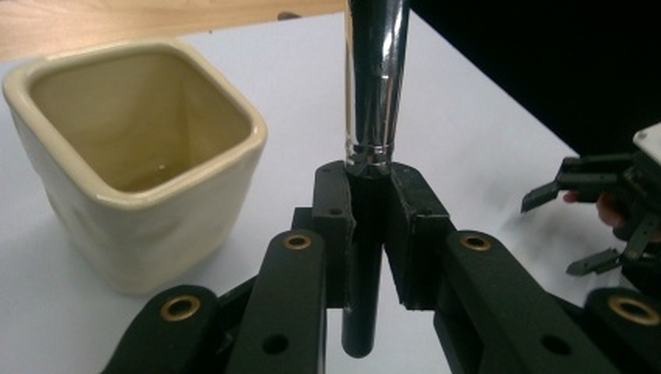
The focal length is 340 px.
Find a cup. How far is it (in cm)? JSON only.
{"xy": [141, 130], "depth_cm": 19.9}
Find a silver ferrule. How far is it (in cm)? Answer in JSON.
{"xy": [378, 17], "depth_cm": 7.8}
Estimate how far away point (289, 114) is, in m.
0.34
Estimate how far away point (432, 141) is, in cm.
40.9
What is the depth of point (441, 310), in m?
0.08
